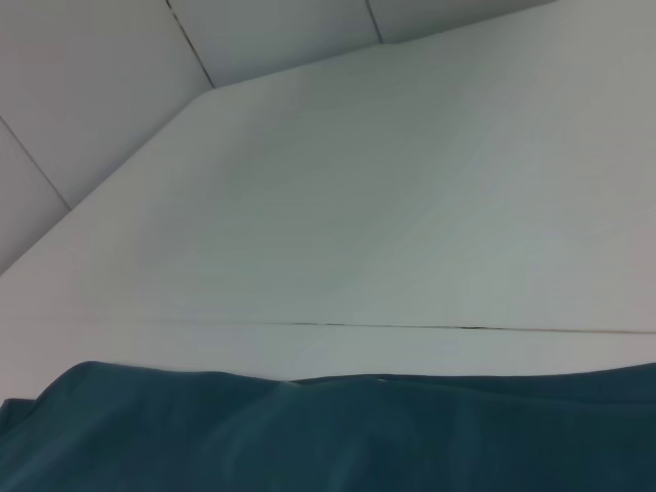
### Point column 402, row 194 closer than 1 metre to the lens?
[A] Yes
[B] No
A

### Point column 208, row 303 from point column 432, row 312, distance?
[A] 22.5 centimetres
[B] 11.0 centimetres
A

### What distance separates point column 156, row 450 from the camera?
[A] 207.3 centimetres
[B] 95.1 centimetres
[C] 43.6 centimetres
C

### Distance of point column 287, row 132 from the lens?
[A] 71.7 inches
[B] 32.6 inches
B

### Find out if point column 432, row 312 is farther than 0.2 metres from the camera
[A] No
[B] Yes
B

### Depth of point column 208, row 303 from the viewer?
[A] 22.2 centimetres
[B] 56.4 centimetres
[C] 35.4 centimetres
B

